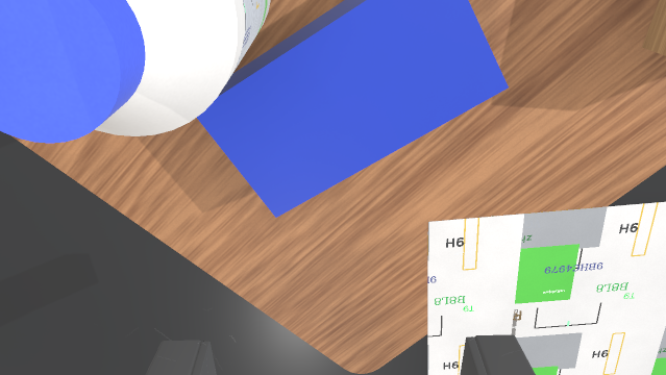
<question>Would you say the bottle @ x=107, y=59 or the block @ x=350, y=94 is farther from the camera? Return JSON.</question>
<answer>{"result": "block"}</answer>
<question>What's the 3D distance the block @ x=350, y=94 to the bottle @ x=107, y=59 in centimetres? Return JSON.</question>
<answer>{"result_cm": 10.7}</answer>
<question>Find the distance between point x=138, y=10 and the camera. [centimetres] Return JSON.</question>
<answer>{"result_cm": 9.2}</answer>
